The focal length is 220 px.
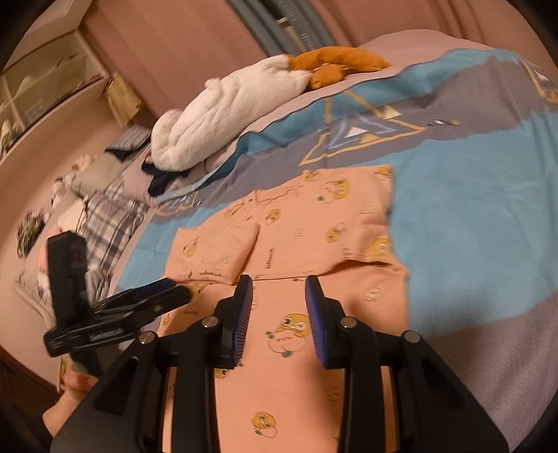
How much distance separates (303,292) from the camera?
19.6 cm

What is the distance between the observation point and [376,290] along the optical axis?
5.99 inches

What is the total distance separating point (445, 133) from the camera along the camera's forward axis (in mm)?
216

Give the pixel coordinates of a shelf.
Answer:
(42,80)

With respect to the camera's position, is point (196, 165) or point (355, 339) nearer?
point (355, 339)

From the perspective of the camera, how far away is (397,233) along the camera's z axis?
0.180m

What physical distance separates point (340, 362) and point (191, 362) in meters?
0.051

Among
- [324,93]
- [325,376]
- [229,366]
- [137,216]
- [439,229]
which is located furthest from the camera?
[137,216]

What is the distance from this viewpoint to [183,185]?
69.0cm

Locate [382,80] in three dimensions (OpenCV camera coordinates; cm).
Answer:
(17.6, -25.6, 27.5)

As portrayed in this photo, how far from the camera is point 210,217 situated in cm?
42.0

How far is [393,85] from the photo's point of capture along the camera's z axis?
273mm

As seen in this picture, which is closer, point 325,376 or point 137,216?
point 325,376

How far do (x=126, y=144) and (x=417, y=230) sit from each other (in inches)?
59.94

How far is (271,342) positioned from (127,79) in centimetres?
180.9

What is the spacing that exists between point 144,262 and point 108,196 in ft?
2.221

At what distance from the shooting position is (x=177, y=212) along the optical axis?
23.38 inches

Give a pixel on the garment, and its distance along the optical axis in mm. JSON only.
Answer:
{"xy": [314, 227], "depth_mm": 246}

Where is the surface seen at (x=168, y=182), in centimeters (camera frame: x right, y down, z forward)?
(-42.2, -17.3, 71.6)
